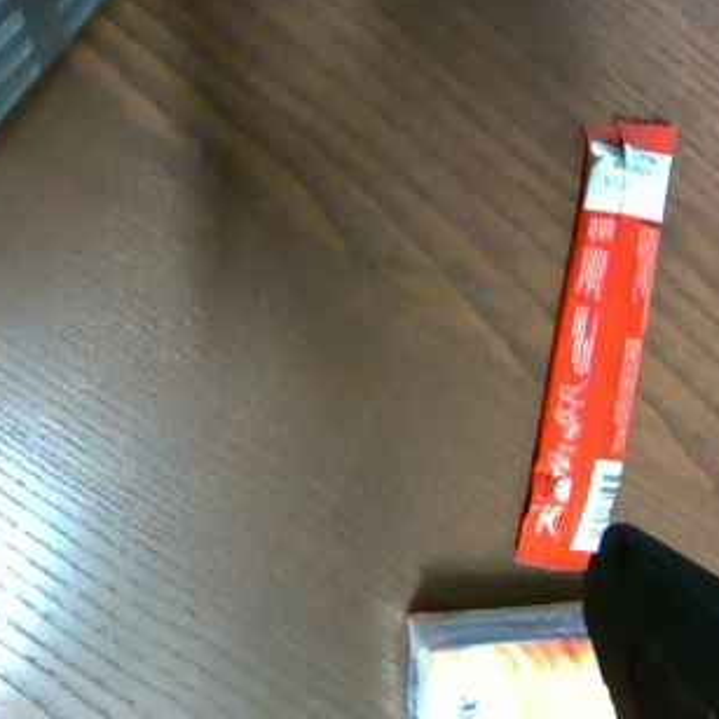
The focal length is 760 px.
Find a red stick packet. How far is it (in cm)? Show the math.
Location: (631, 146)
Opposite edges: (560, 567), (634, 121)
Apparent size = √((634 - 560)² + (567 - 121)²) = 452 px
Actual size ≈ 15.7 cm
Depth = focal length × actual size / apparent size = 760 × 15.7 / 452 = 26.4 cm
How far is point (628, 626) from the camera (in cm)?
8.5
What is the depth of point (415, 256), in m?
0.259
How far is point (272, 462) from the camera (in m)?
0.252
